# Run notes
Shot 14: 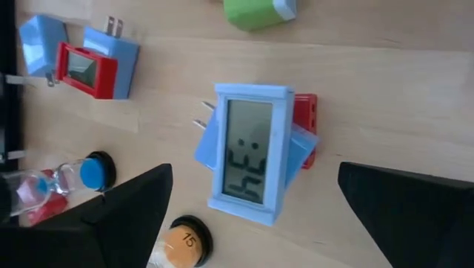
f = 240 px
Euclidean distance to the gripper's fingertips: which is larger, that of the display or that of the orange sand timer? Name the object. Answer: the orange sand timer
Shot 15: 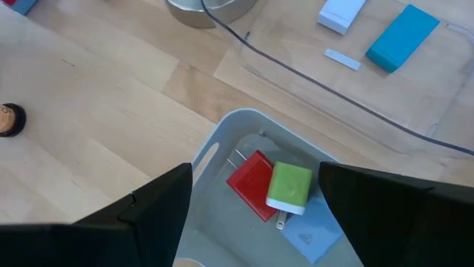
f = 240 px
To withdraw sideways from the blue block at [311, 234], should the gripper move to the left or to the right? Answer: left
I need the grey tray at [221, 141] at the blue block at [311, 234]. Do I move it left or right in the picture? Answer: right
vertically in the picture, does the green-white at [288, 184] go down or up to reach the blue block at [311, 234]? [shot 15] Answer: down
